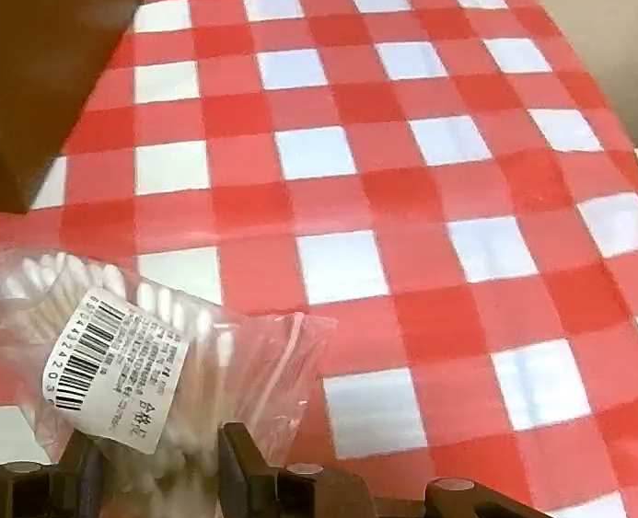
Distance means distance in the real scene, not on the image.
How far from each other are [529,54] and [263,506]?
0.941 feet

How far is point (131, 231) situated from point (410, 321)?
4.11 inches

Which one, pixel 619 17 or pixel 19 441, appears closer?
pixel 19 441

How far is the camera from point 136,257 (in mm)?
237

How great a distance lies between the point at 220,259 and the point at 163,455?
0.368 ft

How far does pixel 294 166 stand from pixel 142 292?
120 mm

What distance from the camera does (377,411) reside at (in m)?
0.21

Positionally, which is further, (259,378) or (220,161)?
(220,161)

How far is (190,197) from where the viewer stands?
25.5 centimetres

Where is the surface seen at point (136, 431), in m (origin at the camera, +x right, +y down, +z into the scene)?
(-0.036, 0.035, 0.132)

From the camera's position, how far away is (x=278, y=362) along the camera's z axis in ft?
0.53

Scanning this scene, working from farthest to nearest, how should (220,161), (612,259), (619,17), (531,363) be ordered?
(619,17) → (220,161) → (612,259) → (531,363)

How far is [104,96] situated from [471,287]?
17.7 cm

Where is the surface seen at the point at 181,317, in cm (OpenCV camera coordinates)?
(-3.2, 1.4, 15.9)

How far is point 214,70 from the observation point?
302mm

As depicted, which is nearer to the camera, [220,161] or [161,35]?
[220,161]

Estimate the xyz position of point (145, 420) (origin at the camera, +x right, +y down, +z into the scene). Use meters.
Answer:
(-0.034, 0.033, 0.134)

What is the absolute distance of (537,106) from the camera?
29.6cm

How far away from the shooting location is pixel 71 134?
273 millimetres

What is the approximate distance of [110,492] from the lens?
12.9 centimetres

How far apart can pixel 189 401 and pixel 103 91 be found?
7.63 inches

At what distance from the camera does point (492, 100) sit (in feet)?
0.98

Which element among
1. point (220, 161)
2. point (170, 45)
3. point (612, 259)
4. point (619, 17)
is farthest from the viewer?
point (619, 17)
